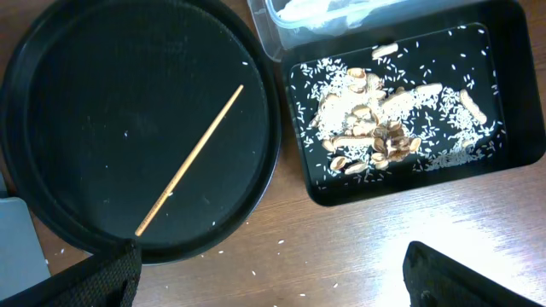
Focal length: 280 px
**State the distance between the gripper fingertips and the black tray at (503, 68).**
roughly 39.3 centimeters

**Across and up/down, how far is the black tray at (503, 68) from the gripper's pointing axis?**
right 28.0 centimeters, up 2.6 centimeters

